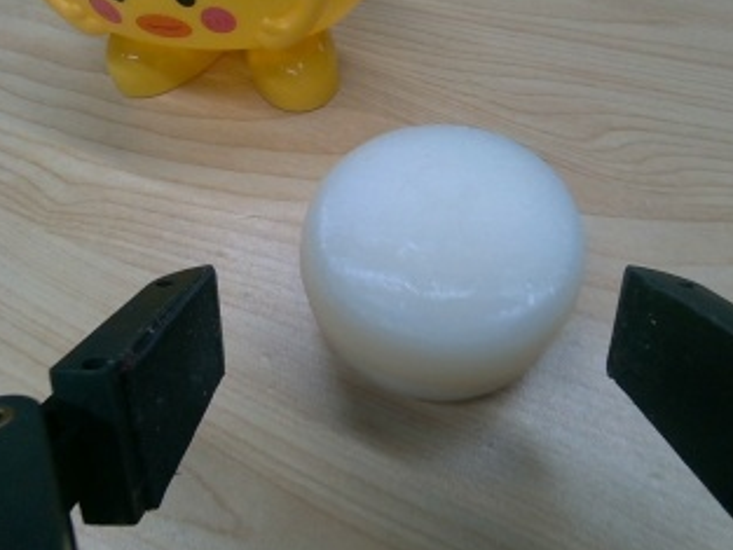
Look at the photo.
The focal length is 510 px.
> Find the distance between point (x=80, y=73) and the camera. Use millimeters. A rough figure will do.
about 201mm
> What's the distance to point (x=584, y=471) from the camera position, in millimeters? A rough figure will do.
about 118mm
> Could you check which is nearer to the camera, point (x=85, y=66) or point (x=659, y=186)?
point (x=659, y=186)
> What's the straight distance from point (x=85, y=66) over to point (x=659, y=186), in millimeters? A rough figure will do.
about 217mm
> Any idea how far point (x=80, y=73) is from point (x=1, y=380), in millimeters? A rough figure will do.
about 127mm
> What's the length of the vector from point (x=537, y=134) to point (x=584, y=471), in millimeters? A rough figure will do.
about 110mm
> Identify the one closer to the camera: point (x=1, y=380) or point (x=537, y=134).
point (x=1, y=380)
> What is the distance between the camera and point (x=558, y=87), in millimeters? A rough figure will do.
about 186mm
